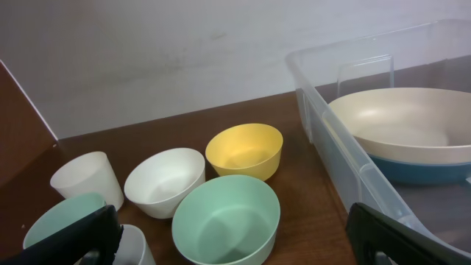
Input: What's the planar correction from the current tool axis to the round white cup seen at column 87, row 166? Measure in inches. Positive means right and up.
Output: [-9, -5]
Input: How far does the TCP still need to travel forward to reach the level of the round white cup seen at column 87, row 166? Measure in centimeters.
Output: 23
